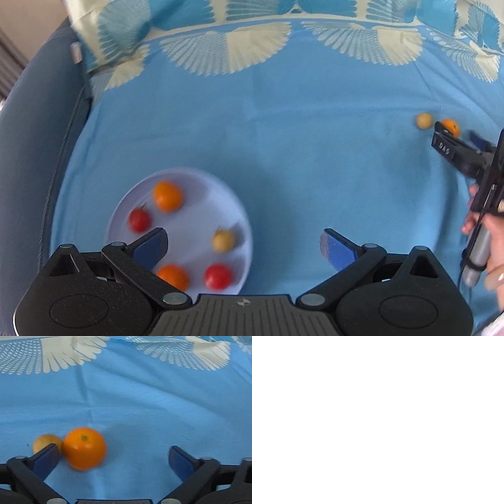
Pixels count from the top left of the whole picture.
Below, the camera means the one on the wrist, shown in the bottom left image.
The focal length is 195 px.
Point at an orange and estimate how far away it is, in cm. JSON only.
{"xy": [84, 448], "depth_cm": 14.7}
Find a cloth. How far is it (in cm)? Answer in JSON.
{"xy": [142, 404], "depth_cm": 22.6}
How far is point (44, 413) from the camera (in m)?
0.201
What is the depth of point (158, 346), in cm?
36.6
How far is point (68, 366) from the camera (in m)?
0.284
